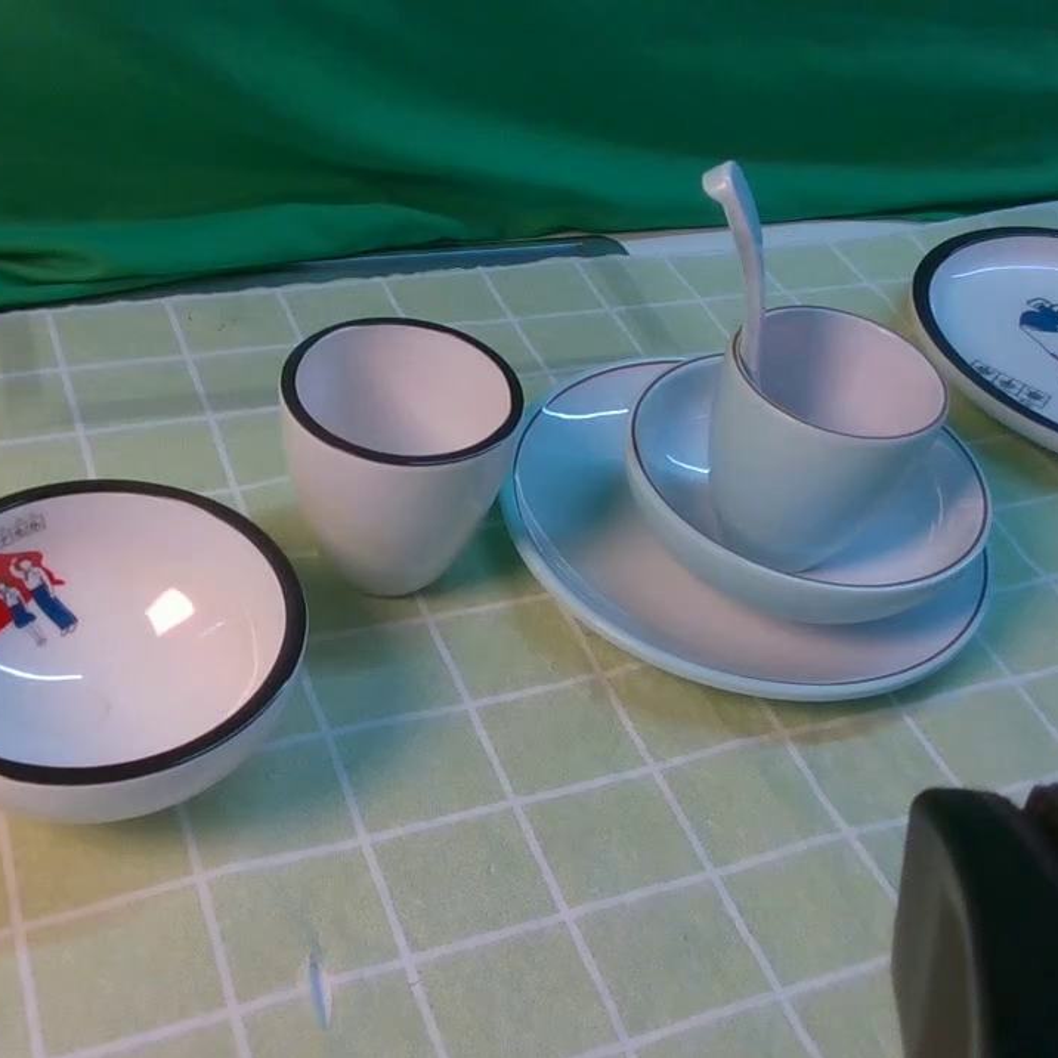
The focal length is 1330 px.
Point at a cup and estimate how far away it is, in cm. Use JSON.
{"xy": [404, 401], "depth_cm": 44.8}
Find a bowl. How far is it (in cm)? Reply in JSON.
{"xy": [89, 630], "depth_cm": 40.9}
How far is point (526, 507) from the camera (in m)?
0.468
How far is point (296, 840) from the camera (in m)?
0.380
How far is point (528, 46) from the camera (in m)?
0.587
